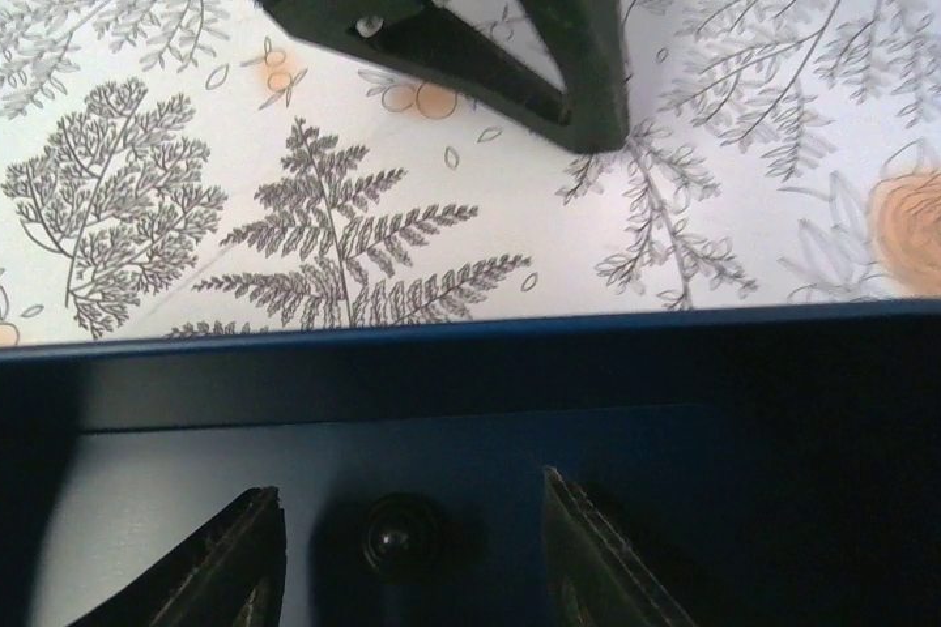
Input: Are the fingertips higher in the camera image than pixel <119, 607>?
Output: Yes.
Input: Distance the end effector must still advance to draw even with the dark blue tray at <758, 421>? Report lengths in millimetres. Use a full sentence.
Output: Along the tool axis, the dark blue tray at <758, 421> sits beyond the tool tip by 23mm.
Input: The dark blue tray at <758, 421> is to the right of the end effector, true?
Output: yes
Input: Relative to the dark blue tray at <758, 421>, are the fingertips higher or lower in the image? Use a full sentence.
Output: The fingertips are lower in the image.
